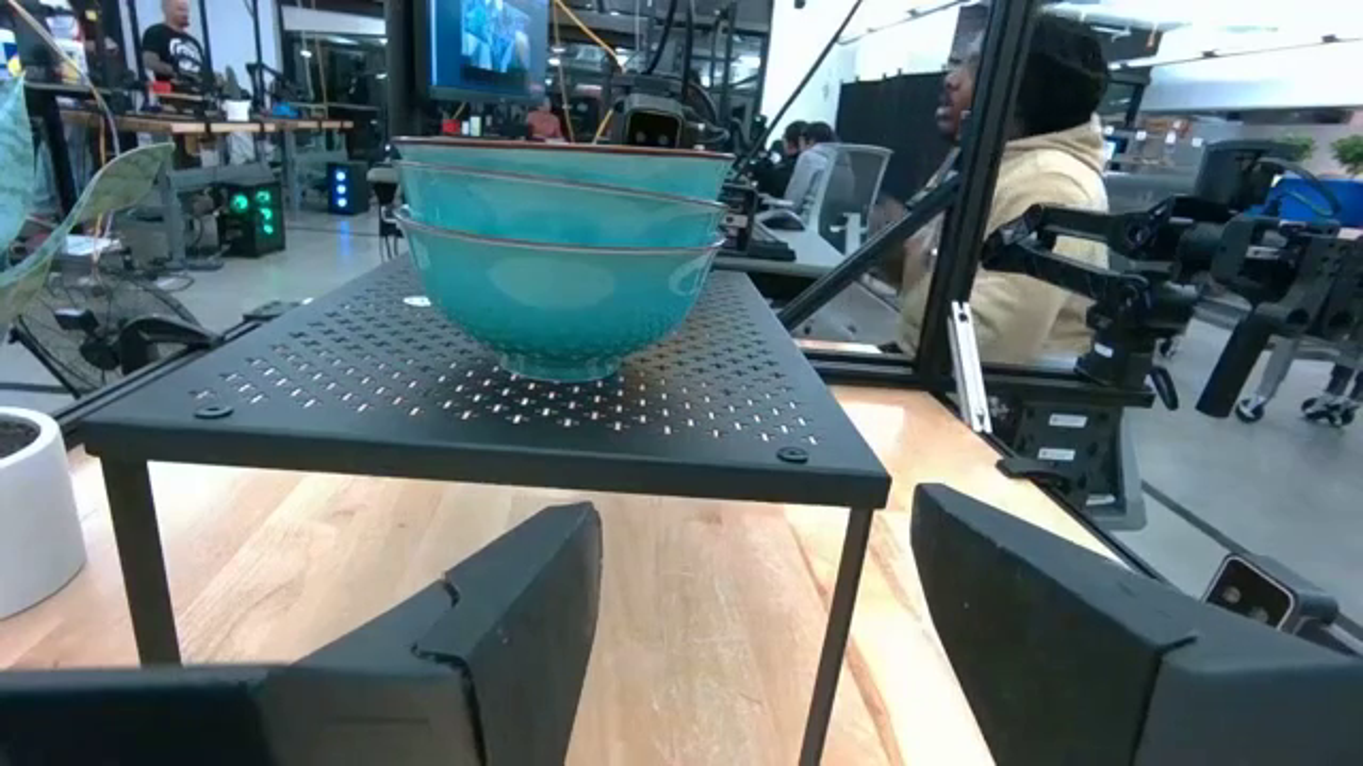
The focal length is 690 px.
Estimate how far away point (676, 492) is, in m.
0.191
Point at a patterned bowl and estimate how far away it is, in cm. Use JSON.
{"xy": [561, 305], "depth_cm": 21.2}
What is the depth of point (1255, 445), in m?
2.853
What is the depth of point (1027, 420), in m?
0.763
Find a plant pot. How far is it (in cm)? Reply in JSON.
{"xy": [39, 520], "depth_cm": 32.4}
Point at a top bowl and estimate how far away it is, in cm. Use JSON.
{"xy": [669, 171], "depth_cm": 20.6}
